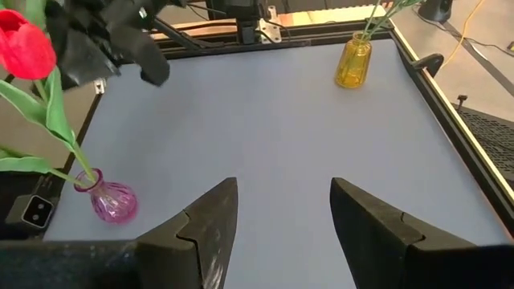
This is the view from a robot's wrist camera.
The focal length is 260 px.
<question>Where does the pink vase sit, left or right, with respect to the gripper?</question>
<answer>Left</answer>
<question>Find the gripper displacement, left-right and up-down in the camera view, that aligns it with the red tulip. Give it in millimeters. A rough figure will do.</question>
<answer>Left 176 mm and up 53 mm</answer>
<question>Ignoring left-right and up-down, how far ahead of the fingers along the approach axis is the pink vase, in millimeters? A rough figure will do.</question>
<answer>235 mm</answer>
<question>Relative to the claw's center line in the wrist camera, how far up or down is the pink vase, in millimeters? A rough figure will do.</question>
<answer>Down 148 mm</answer>
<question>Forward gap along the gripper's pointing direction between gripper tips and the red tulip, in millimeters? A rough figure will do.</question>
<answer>98 mm</answer>
